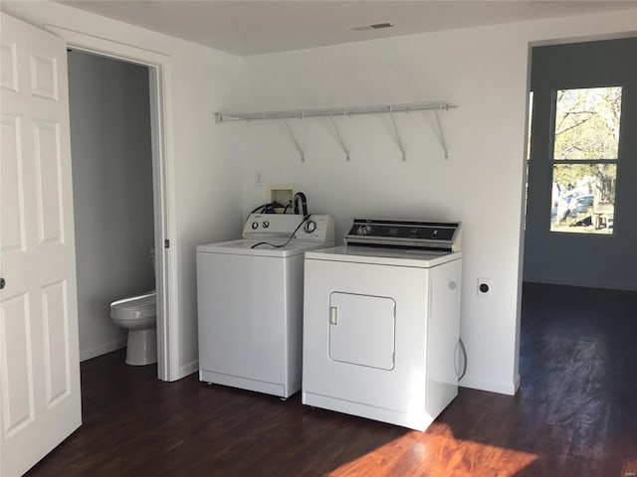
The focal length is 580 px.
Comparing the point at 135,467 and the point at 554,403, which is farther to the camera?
the point at 554,403

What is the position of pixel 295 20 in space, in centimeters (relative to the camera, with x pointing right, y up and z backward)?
(-13, 119, -315)

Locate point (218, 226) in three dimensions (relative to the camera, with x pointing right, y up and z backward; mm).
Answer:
(-692, 86, -4008)

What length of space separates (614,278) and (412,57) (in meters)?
4.57

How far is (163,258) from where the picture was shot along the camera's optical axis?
363 centimetres

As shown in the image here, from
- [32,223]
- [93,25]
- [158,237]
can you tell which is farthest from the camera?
[158,237]

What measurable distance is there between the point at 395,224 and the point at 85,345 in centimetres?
236

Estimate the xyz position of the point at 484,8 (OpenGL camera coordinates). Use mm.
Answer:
(843, 1172, -2945)

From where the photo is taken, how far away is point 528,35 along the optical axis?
321cm

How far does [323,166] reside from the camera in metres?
3.94

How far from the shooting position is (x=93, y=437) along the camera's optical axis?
2.87 metres

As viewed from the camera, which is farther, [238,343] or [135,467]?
[238,343]

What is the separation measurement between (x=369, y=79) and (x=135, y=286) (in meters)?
2.38

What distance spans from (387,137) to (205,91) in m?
1.24

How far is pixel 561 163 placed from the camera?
6.89 meters

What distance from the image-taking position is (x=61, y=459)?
8.70 feet

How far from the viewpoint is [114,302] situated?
13.4 ft

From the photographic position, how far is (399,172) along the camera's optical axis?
367 centimetres

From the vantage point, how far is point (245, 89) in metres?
4.14

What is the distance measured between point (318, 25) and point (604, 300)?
457cm

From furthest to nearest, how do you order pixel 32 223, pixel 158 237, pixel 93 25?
pixel 158 237 → pixel 93 25 → pixel 32 223

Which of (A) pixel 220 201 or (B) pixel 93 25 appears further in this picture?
(A) pixel 220 201

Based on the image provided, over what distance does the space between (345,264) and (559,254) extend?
4784mm
